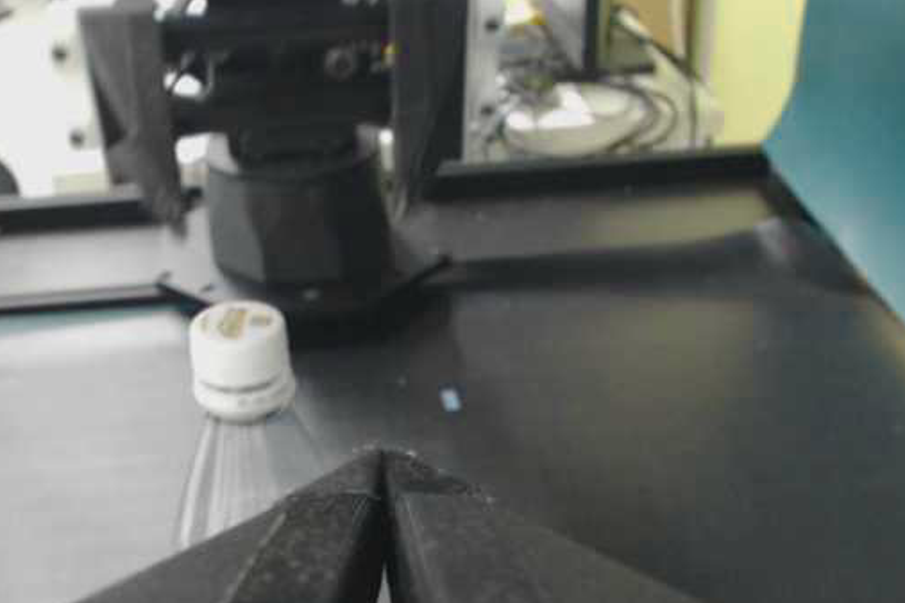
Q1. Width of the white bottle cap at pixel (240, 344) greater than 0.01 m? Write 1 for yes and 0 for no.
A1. 1

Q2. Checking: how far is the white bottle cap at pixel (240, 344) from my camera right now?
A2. 35.9 cm

